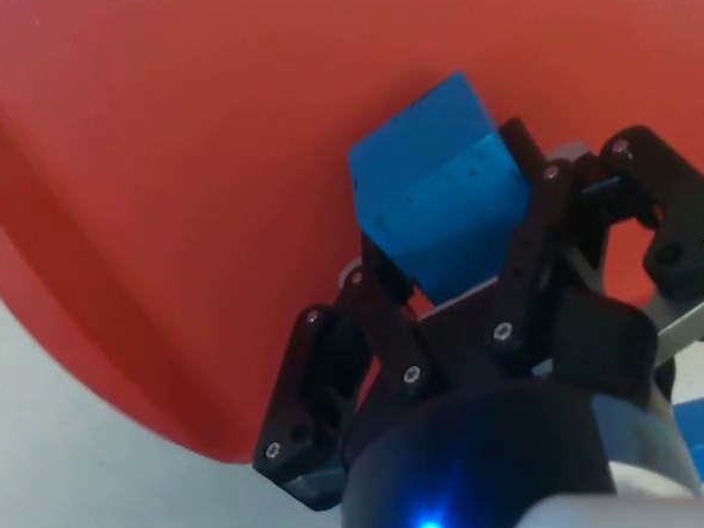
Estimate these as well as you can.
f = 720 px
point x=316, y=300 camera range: 33.0 centimetres
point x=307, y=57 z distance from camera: 27.4 centimetres
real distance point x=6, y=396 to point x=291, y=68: 22.6 centimetres
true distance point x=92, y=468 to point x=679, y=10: 35.4 centimetres
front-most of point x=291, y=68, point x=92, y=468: Point x=291, y=68
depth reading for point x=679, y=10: 26.6 centimetres
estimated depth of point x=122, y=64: 27.6 centimetres
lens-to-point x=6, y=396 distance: 36.6 centimetres
